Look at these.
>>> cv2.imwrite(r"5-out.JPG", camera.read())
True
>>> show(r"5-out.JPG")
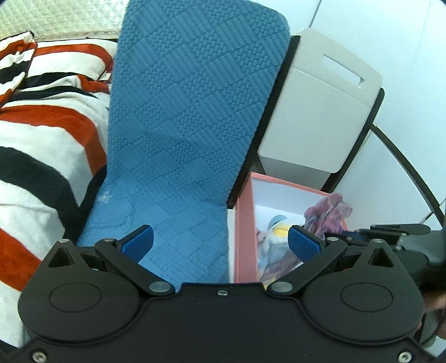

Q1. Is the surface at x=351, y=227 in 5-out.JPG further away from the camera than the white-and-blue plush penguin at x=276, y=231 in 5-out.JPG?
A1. yes

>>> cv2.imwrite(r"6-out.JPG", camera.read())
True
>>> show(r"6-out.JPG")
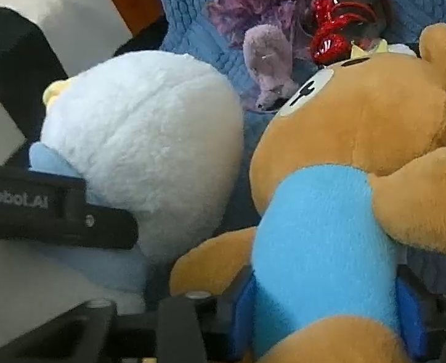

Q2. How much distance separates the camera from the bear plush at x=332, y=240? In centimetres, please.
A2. 11.8 centimetres

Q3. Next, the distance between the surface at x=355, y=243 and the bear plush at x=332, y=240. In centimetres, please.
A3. 0.6 centimetres

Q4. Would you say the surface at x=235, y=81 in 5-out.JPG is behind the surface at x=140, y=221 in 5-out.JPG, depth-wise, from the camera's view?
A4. no

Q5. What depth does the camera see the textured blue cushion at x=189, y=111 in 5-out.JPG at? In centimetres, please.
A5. 43.1 centimetres

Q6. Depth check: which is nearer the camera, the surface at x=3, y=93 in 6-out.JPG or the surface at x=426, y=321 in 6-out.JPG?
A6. the surface at x=426, y=321 in 6-out.JPG

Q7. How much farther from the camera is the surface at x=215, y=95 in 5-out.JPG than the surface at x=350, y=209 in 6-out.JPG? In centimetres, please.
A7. 28.8 centimetres

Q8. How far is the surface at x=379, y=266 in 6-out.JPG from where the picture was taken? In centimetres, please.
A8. 11.4 centimetres

